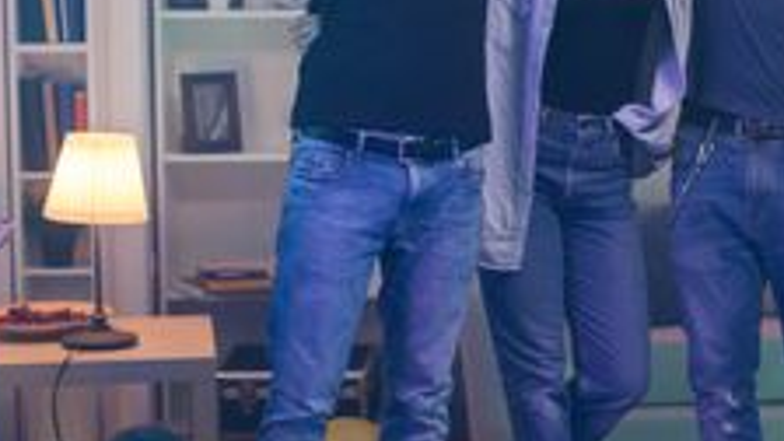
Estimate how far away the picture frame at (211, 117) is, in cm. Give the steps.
Edge pixels: (210, 71), (210, 155)
Real size ≈ 21.0 cm
Apparent size = 155 - 71 = 84 px
Focal length ≈ 2500 px
Distance = focal length · real size / apparent size = 2500 · 21.0 / 84 = 625.0 cm
